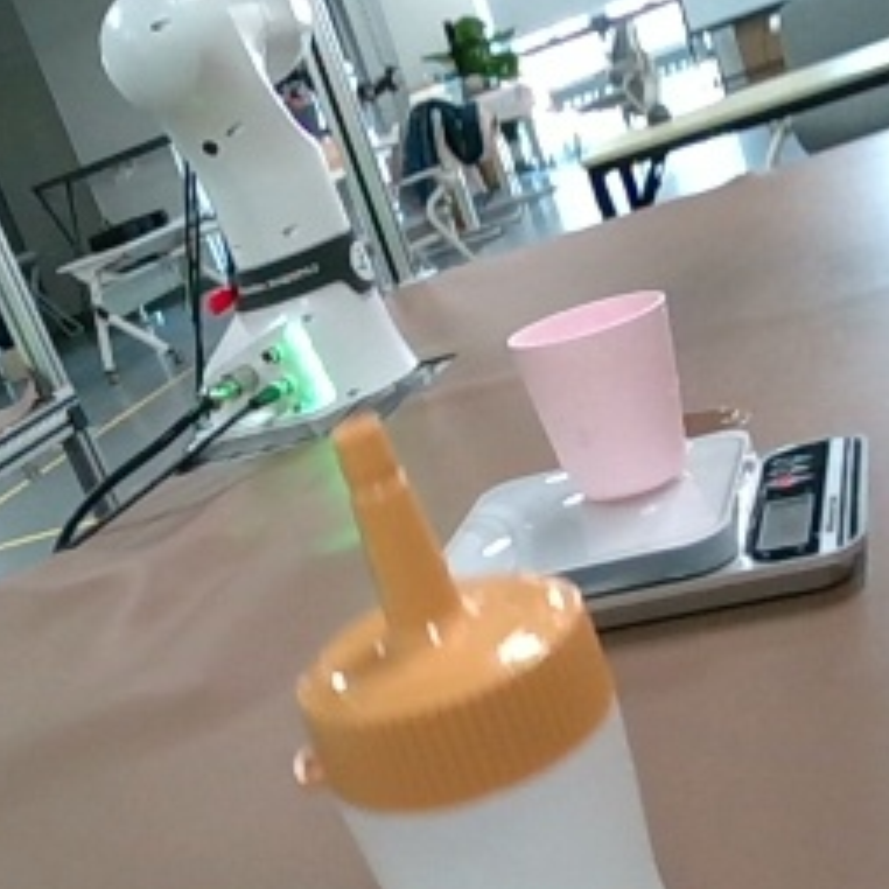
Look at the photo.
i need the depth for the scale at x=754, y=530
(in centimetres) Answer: Around 59.9 centimetres.
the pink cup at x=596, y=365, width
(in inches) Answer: I'd say 2.6 inches.
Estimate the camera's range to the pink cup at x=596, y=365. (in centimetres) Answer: Approximately 60.8 centimetres.
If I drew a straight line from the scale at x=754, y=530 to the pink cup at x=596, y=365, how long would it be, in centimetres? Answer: Roughly 10.1 centimetres.
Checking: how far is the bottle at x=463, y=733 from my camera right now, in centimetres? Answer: Looks like 21.5 centimetres.
